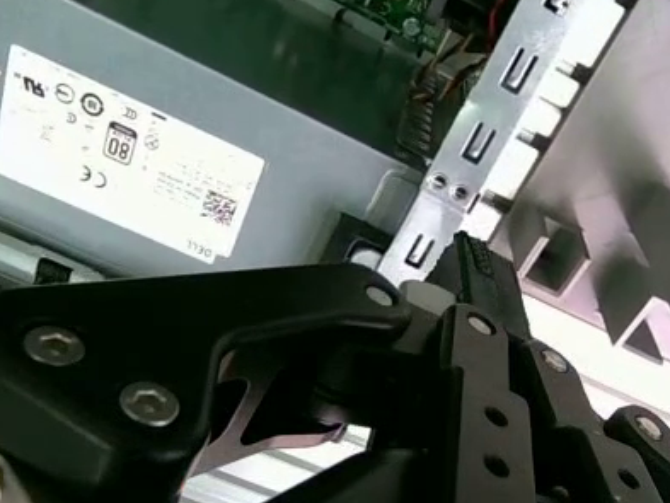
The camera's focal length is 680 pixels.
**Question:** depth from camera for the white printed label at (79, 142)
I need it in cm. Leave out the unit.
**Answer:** 20.6

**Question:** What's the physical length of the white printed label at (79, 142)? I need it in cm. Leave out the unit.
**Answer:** 7.7

